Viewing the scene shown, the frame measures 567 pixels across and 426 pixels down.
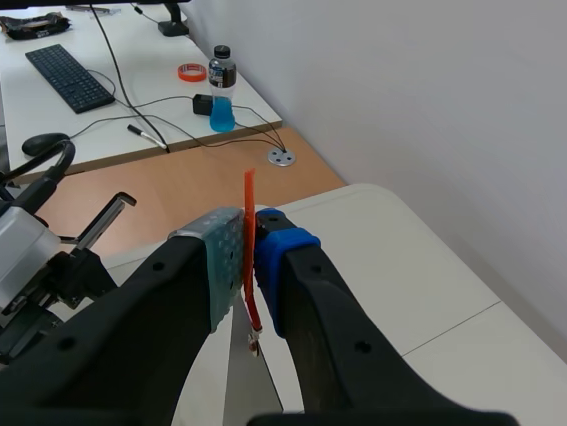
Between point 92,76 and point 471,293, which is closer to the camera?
point 471,293

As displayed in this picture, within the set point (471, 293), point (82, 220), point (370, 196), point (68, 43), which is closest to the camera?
point (471, 293)

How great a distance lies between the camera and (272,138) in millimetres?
1074

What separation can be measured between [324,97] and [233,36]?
0.516 metres

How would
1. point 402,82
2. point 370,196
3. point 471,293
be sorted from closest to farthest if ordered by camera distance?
point 471,293 → point 370,196 → point 402,82

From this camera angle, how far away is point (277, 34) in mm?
1049

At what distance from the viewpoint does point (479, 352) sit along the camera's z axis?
0.459 meters

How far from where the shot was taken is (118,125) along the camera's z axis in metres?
1.028

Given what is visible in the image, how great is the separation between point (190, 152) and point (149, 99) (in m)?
0.266

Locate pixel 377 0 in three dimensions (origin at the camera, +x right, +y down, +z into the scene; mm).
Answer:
(174, -394, 717)

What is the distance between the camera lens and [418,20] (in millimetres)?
654

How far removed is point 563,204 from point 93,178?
906mm

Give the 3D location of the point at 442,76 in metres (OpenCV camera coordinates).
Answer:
(0.266, -0.228, 0.648)

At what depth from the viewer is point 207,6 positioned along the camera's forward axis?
1.384 metres

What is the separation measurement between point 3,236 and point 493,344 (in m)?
0.504

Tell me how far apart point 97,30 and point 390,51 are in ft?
3.808

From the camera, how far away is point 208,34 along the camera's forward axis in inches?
57.22

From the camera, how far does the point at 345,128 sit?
0.917 m

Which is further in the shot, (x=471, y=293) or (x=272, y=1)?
(x=272, y=1)

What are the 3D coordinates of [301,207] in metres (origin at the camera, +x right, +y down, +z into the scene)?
(0.027, -0.008, 0.598)

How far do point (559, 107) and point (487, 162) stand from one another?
0.135 m

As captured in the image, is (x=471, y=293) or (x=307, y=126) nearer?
(x=471, y=293)

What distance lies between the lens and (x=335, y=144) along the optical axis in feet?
3.192
